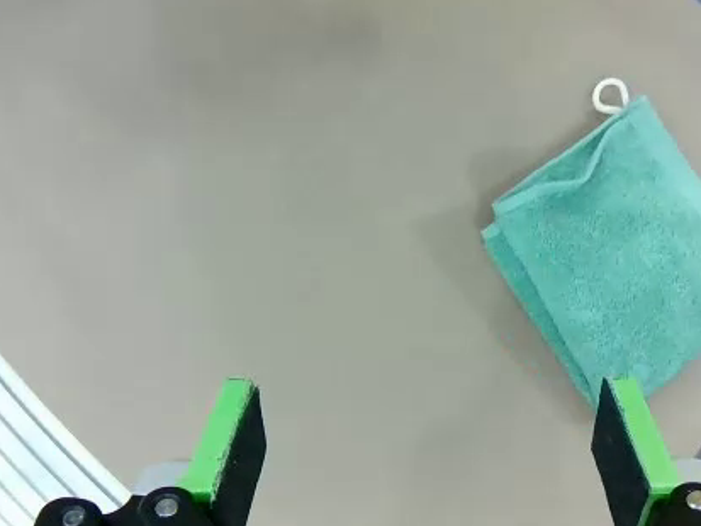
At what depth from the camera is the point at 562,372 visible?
0.414 m

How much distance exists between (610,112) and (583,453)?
0.837 feet

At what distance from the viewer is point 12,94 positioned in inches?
16.97

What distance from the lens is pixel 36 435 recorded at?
540 millimetres

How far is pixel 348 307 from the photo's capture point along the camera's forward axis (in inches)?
16.44

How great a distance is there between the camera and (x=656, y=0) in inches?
17.38

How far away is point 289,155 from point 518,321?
198 millimetres

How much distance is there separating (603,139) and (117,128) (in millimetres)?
354

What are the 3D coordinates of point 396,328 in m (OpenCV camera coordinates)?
(0.031, 0.045, 0.416)

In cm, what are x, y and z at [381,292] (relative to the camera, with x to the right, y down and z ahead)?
(2.1, 2.0, 41.8)

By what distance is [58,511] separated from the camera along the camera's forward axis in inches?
3.55

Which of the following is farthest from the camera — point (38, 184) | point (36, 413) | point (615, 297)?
point (36, 413)

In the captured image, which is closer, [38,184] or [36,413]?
[38,184]

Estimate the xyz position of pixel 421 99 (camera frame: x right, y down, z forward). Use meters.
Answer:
(0.050, -0.118, 0.430)

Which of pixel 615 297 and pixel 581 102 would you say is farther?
pixel 581 102

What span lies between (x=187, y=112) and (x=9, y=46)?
0.180 m

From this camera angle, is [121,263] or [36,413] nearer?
[121,263]

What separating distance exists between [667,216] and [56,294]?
44.8 cm

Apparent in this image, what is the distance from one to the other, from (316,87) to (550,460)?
317 millimetres

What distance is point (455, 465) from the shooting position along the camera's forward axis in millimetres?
409

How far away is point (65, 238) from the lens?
0.421 m

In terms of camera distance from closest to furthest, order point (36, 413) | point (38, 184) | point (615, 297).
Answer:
point (615, 297)
point (38, 184)
point (36, 413)

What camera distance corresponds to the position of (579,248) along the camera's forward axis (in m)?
0.388
